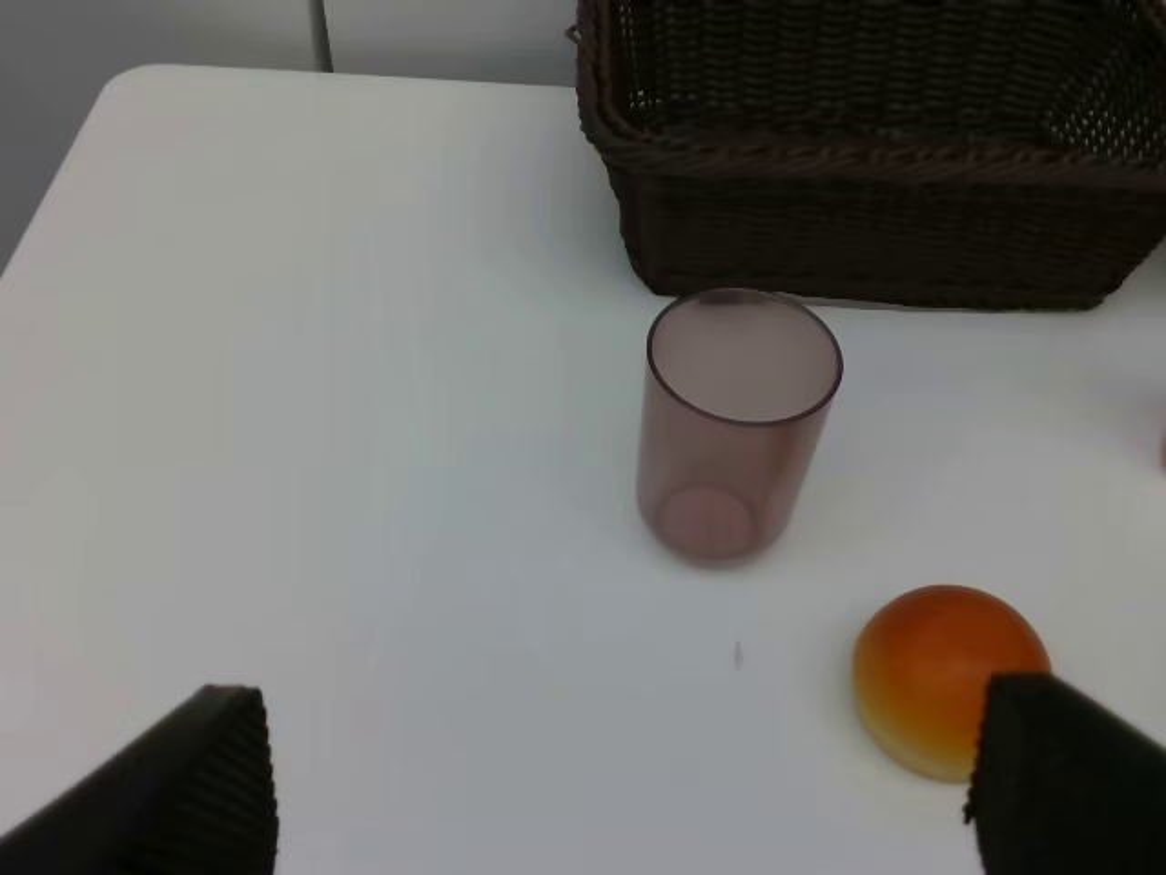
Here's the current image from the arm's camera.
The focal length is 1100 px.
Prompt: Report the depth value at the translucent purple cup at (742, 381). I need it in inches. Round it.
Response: ~17 inches

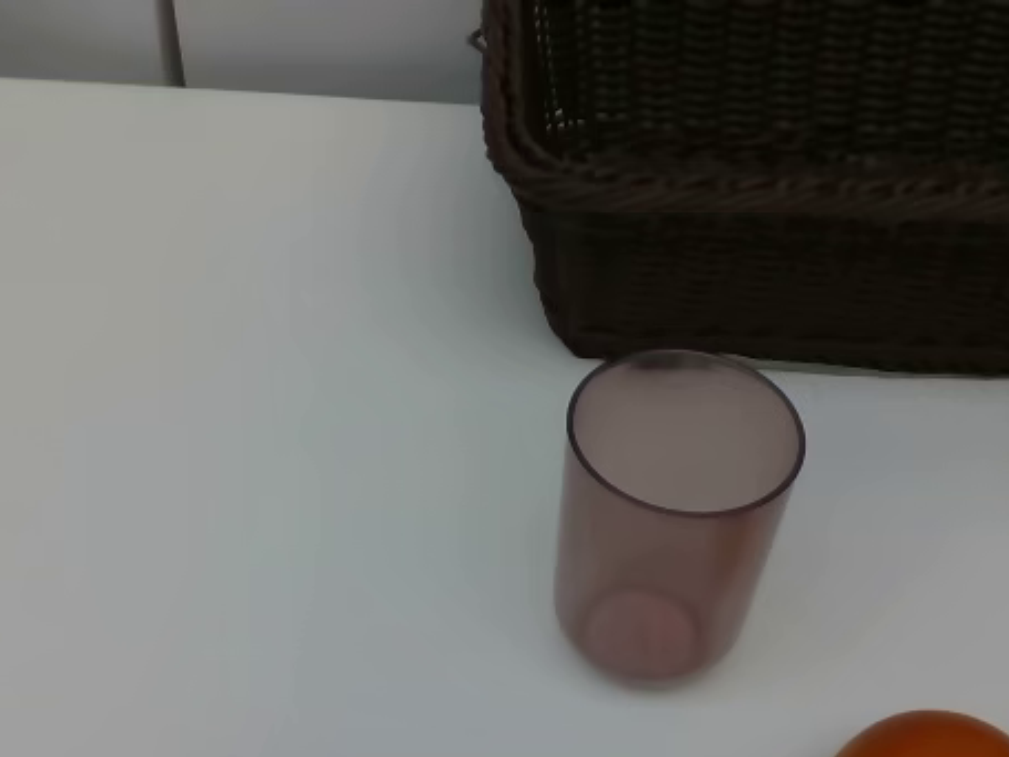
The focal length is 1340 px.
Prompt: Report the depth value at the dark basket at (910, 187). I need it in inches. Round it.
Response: ~19 inches

